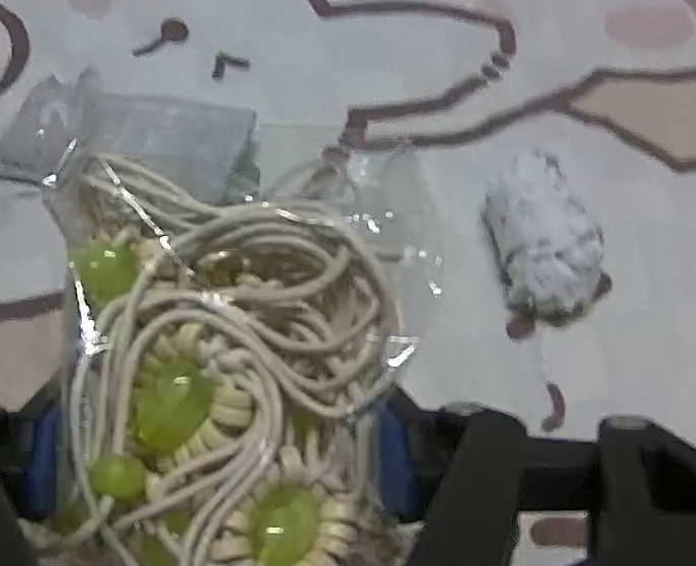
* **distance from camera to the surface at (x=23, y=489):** 9.3 cm
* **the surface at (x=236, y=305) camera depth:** 12.9 cm
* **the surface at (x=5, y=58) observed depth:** 42.1 cm
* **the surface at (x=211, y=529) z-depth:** 11.3 cm
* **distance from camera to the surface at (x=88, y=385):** 11.7 cm
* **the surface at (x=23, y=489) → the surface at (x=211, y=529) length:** 3.2 cm
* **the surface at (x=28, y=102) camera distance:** 38.6 cm
